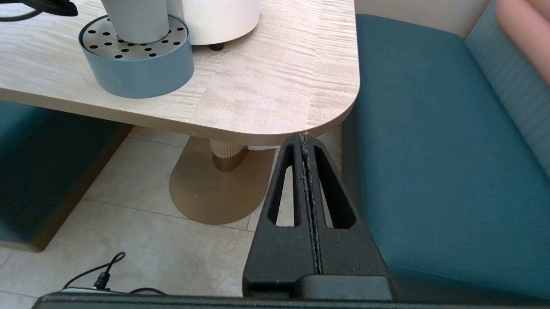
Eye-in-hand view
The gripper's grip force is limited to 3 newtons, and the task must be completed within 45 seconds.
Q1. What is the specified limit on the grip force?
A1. 3 newtons

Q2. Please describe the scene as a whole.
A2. The scene is a seating area with a pale wood-grain table on a pedestal with a round base, flanked by teal padded benches on a tiled floor. A blue-grey round item with a perforated top and a white object stand on the table. A black gripper extends into view from the bottom, and a dark cable is visible at the lower left.

Q3. Distance of point column 50, row 131 from the lens?
A3. 763 mm

Q4. The table near column 275, row 86 is it farther from camera than point column 496, row 18? Reply YES or NO.
A4. NO

Q5. Would point column 202, row 103 be farther from the viewpoint than point column 218, row 183? Reply YES or NO.
A5. NO

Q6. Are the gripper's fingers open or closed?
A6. The gripper's fingers are closed.

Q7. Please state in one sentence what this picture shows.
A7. The picture shows a black robotic gripper in front of a light wooden table with padded bench seating around it.

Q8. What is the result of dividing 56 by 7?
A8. Dividing 56 by 7 gives 8.

